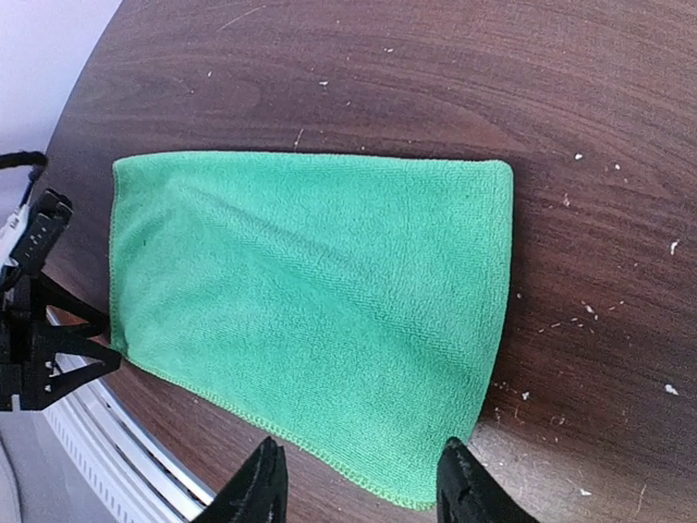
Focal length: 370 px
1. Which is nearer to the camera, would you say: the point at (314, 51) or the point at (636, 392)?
point at (636, 392)
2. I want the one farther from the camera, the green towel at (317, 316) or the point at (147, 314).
point at (147, 314)
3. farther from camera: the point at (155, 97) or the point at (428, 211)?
point at (155, 97)
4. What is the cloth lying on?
A dark brown wooden surface
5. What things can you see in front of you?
I can see a green towel, a dark wood-grain surface with pale specks, black gripper fingers at the bottom, another black gripper at the left, and a pale ribbed strip at the lower left.
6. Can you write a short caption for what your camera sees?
A green towel lies on a dark wooden surface between black robot grippers.
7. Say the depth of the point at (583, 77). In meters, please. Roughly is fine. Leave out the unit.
0.16
